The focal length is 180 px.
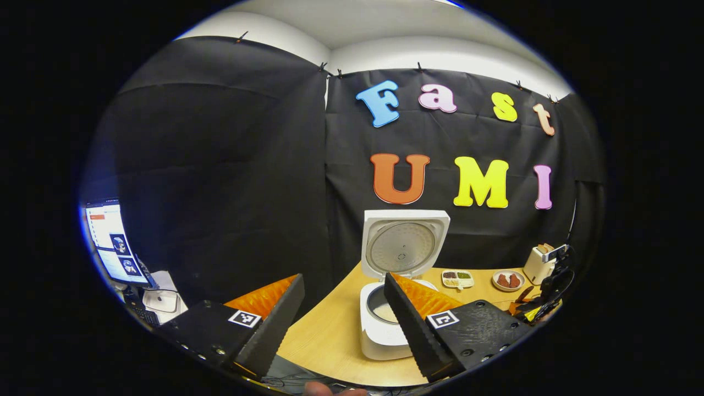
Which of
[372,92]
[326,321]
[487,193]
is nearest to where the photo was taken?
[326,321]

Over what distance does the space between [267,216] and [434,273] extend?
78.8 centimetres

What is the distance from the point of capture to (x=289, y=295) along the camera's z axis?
0.341 ft

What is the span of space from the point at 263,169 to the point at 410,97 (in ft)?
2.83

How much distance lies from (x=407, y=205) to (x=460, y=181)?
315 mm

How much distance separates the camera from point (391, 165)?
0.87m

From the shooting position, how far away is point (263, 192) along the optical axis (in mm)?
682

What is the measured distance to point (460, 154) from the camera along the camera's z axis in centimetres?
73.8

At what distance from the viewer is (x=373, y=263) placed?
44.8cm

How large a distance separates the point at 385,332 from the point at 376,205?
0.74m

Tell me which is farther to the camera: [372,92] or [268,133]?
[372,92]

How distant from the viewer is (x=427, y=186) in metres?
0.82

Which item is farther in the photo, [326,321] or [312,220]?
[312,220]

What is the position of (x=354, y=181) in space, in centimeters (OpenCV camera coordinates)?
(1.9, -11.8, 94.6)

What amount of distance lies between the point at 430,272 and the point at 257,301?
0.76m

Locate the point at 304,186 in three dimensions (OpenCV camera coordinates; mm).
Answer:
(-231, -81, 859)

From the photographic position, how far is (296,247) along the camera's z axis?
0.84 m

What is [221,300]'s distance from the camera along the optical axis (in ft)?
1.60

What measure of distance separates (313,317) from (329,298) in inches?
4.56

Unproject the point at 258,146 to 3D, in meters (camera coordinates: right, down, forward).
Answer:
(-0.386, -0.260, 0.627)

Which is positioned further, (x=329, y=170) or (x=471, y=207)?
(x=329, y=170)

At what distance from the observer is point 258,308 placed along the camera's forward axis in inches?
3.03

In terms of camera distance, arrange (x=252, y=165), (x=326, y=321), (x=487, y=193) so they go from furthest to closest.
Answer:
(x=487, y=193), (x=252, y=165), (x=326, y=321)
